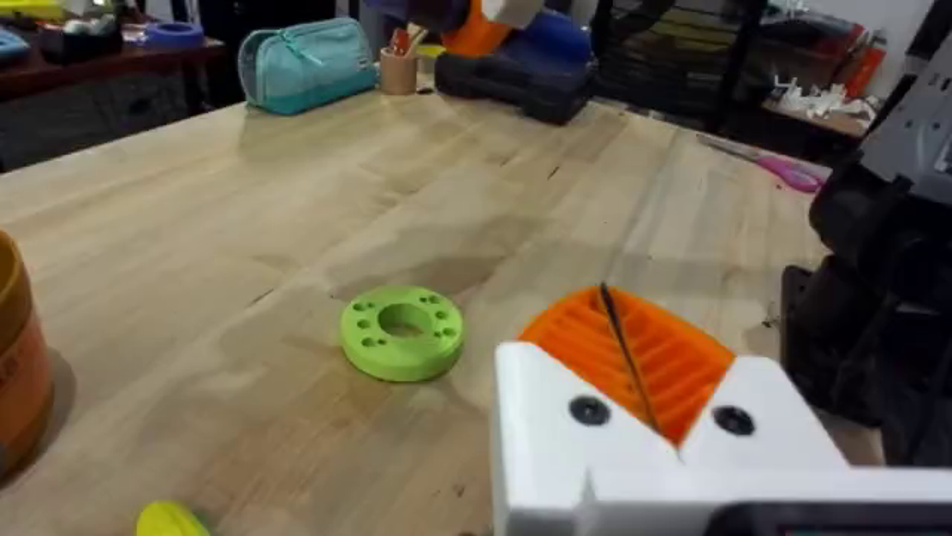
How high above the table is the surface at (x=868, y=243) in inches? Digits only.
5.1
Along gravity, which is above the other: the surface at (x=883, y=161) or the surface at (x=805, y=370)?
surface at (x=883, y=161)
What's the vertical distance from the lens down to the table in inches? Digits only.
11.1
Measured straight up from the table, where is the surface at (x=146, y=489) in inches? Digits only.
0.0
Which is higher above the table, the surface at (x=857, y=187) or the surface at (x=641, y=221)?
surface at (x=857, y=187)
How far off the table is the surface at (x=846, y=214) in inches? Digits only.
5.3
